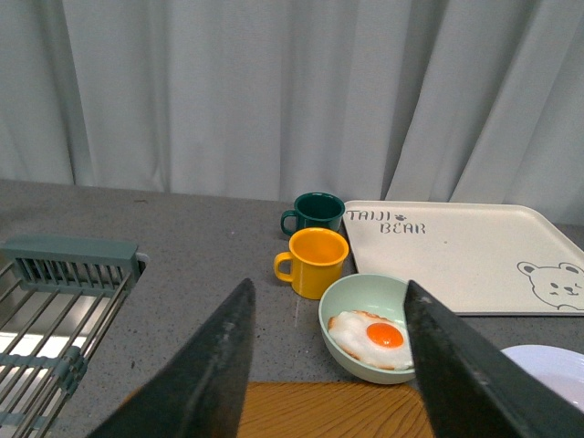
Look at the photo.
Tell me the distance from the camera to the spot at column 145, row 390. Reply in plain English.
Answer:
Seen from the camera, the spot at column 145, row 390 lies at a depth of 61 mm.
How far off is the spot at column 403, row 168 from whoever took this picture? Reply in plain English.
Answer:
Judging by eye, the spot at column 403, row 168 is 643 mm from the camera.
The spot at column 176, row 15 and the spot at column 479, row 212: which one is nearer to the camera? Reply in plain English.
Answer:
When the spot at column 176, row 15 and the spot at column 479, row 212 are compared by distance to the camera, the closer is the spot at column 176, row 15.
distance camera the spot at column 30, row 123
Reply in plain English.
Answer:
The distance from the camera to the spot at column 30, row 123 is 637 mm.
